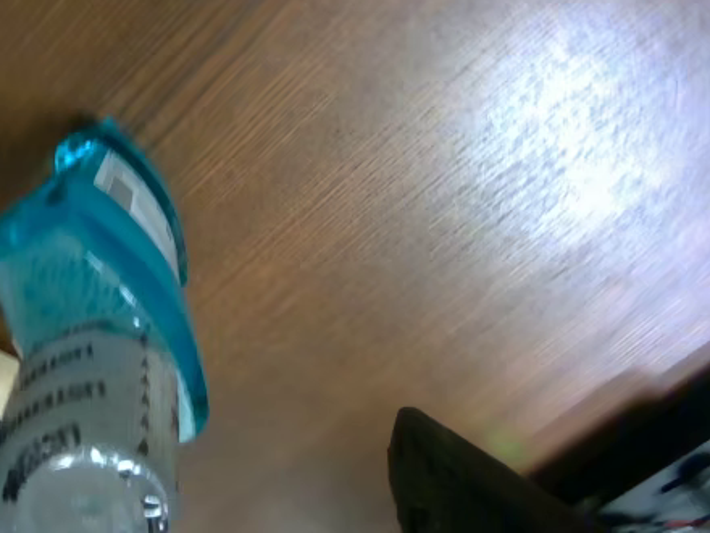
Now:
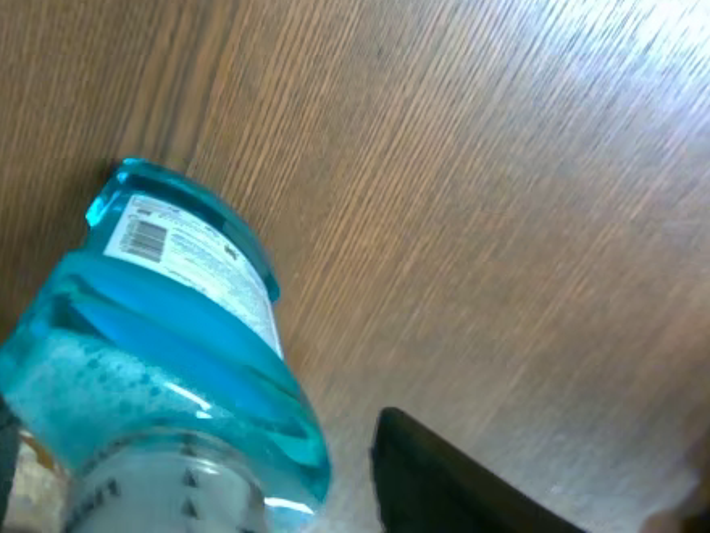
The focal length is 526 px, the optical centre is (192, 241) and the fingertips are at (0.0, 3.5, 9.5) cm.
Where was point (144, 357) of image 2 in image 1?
[119, 275]
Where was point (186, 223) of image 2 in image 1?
[144, 193]
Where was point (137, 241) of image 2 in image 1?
[113, 189]
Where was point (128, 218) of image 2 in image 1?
[106, 167]
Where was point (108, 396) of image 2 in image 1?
[85, 292]
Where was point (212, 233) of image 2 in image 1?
[159, 211]
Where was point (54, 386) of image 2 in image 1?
[43, 268]
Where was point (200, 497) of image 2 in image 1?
[149, 374]
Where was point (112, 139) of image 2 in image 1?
[100, 97]
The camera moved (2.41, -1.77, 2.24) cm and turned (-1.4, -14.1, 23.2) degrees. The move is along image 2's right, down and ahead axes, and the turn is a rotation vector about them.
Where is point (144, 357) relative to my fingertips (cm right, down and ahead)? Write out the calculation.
In image 1: (119, 275)
Lens distortion: small
Corrected for the turn = (119, 275) rotated by (1.4, 14.1, -23.2) degrees = (262, 262)
Disparity in x = 262 - 144 = 118 px
Pixels from centre = 262 - 192 = 70 px
Depth = (focal length * move right - pixels from centre * move ahead) / disparity = (526 * 2.41 - 70 * 2.24) / 118 = (1267.66 - 156.8) / 118 = 1110.86 / 118 = 9.4 cm
Right of the camera = (x - centre x) * depth / focal length = (144 - 192) * 9.4 / 526 = -0.9 cm
Down from the camera = (y - centre y) * depth / focal length = (357 - 241) * 9.4 / 526 = 2.1 cm
From the fingertips = (right, down, depth) - fingertips = (-0.9, 2.1, 9.4) - (0.0, 3.5, 9.5) = (-0.9, -1.4, -0.1) cm
Between the fingers? maybe
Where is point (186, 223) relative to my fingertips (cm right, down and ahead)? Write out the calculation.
In image 1: (144, 193)
Lens distortion: small
Corrected for the turn = (144, 193) rotated by (1.4, 14.1, -23.2) degrees = (253, 177)
Disparity in x = 253 - 186 = 67 px
Pixels from centre = 253 - 192 = 61 px
Depth = (focal length * move right - pixels from centre * move ahead) / disparity = (526 * 2.41 - 61 * 2.24) / 67 = (1267.66 - 136.64) / 67 = 1131.02 / 67 = 16.9 cm
Right of the camera = (x - centre x) * depth / focal length = (186 - 192) * 16.9 / 526 = -0.2 cm
Down from the camera = (y - centre y) * depth / focal length = (223 - 241) * 16.9 / 526 = -0.6 cm
From the fingertips = (right, down, depth) - fingertips = (-0.2, -0.6, 16.9) - (0.0, 3.5, 9.5) = (-0.2, -4.1, 7.4) cm
Between the fingers? no
